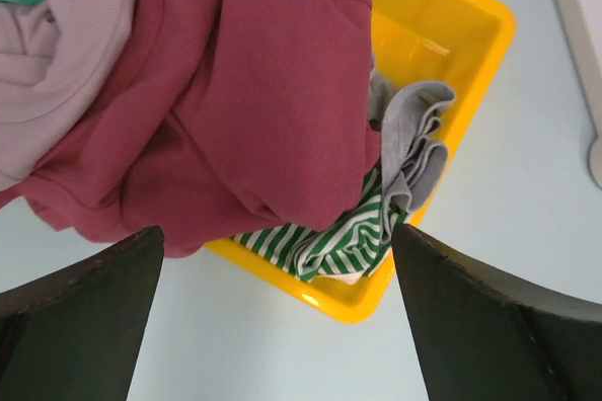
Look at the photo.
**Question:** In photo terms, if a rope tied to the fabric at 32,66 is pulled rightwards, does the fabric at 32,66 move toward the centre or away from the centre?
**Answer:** Toward the centre.

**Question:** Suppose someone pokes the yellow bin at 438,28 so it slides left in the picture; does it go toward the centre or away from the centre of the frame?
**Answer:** Toward the centre.

